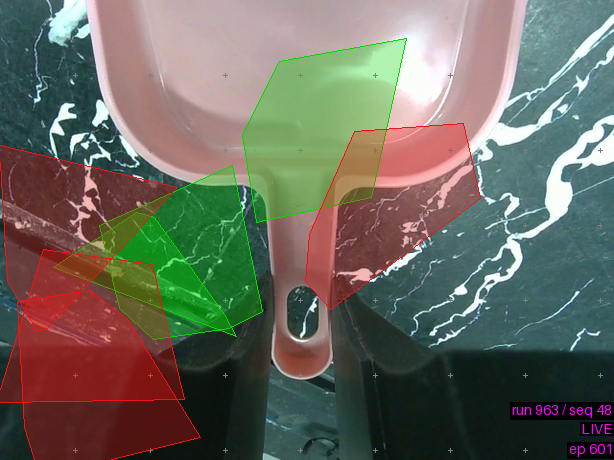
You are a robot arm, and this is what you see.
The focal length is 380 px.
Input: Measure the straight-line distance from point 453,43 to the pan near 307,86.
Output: 2.2 inches.
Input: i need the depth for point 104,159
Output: 7.8 inches.
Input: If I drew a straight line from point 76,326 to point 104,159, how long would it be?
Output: 6.3 inches.
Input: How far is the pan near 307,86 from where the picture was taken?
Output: 5.7 inches.
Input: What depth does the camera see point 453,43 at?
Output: 5.3 inches.
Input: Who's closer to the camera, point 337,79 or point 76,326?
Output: Point 337,79.
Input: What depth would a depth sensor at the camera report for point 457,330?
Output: 9.2 inches.
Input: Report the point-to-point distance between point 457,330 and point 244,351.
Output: 7.7 inches.
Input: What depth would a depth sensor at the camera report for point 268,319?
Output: 4.2 inches.
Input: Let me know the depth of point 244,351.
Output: 3.0 inches.
